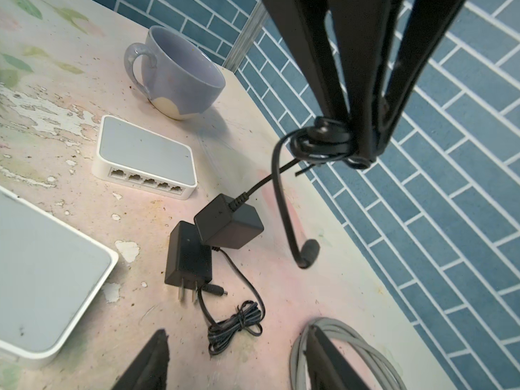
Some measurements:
which direction should the gripper slide sideways so it gets farther from the mug? Right
Direction in the image for moving the mug to the plug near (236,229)? Answer up or down. Down
The mug stays put while the plug is moved to it. Is that move closer to the camera or farther from the camera? Farther
